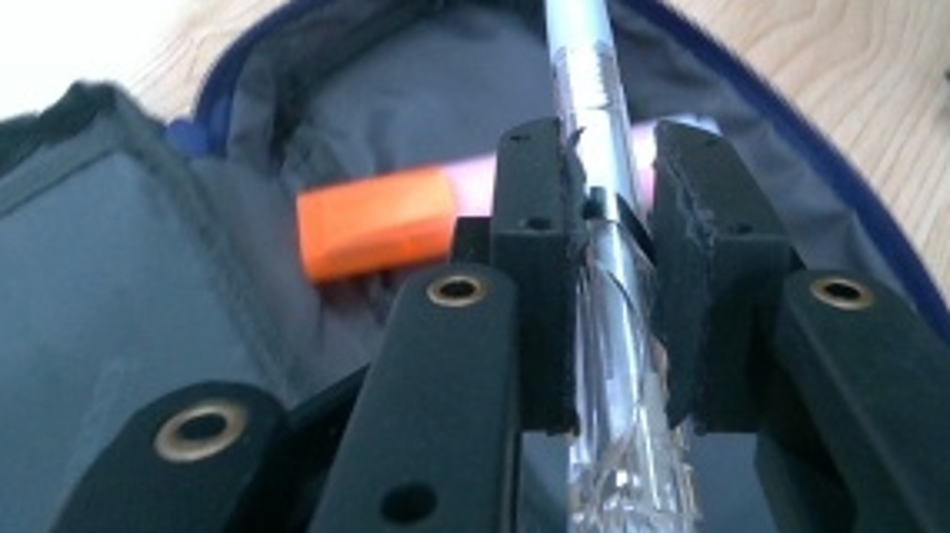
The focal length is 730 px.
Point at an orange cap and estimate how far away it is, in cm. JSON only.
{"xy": [375, 221], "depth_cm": 19.1}
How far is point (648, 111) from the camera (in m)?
0.23
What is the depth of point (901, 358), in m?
0.07
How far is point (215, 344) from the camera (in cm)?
16.6
